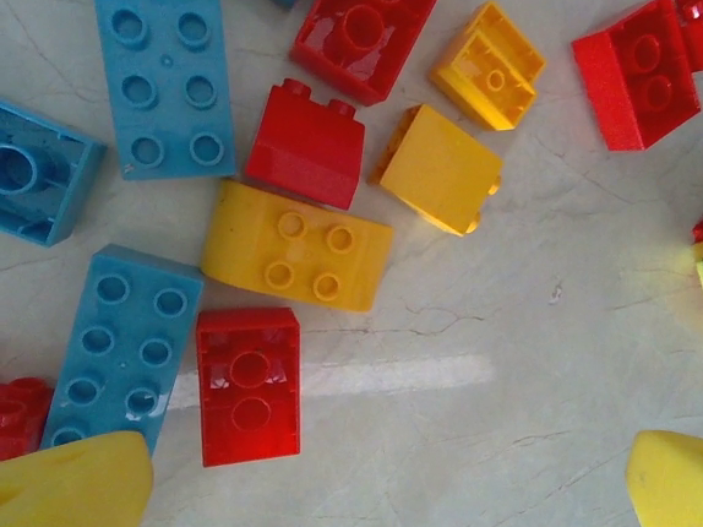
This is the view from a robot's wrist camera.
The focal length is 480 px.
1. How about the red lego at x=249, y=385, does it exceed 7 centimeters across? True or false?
False.
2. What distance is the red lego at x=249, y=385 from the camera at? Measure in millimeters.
Roughly 156 millimeters.
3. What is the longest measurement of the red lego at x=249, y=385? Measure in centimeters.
Maybe 5.1 centimeters.
